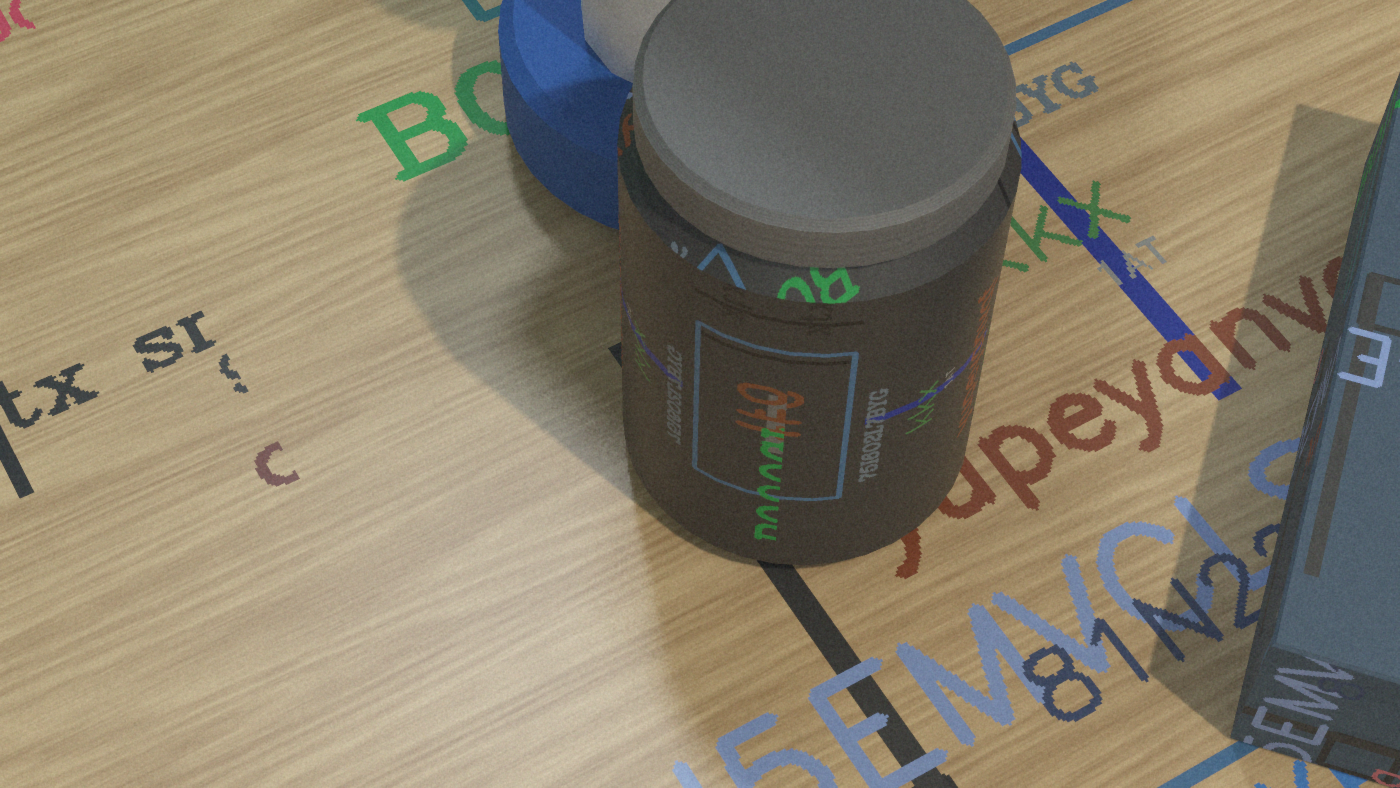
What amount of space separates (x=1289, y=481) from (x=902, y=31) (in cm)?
16.7

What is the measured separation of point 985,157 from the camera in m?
0.459

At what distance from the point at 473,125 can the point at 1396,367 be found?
0.250m

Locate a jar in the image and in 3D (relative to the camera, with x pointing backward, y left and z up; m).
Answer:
(810, 264), at (-0.458, -0.022, 0.025)

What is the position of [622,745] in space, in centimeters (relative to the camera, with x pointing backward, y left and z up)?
(-52.4, 1.7, -7.9)

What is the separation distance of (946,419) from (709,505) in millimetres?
58

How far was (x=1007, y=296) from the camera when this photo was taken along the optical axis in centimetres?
59.9

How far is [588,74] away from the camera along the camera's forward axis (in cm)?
59.4

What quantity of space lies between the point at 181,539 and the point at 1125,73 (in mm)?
286

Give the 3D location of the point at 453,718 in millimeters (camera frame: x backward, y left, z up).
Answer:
(-527, 56, -74)

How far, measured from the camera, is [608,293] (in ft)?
1.960

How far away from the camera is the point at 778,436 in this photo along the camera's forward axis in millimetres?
502

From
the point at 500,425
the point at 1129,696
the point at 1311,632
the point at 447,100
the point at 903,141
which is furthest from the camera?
the point at 447,100

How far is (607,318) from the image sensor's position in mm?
593

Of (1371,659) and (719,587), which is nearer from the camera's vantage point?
(1371,659)

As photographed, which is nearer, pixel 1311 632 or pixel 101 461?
pixel 1311 632

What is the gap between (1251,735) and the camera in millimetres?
522

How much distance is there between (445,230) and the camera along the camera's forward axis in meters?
0.609
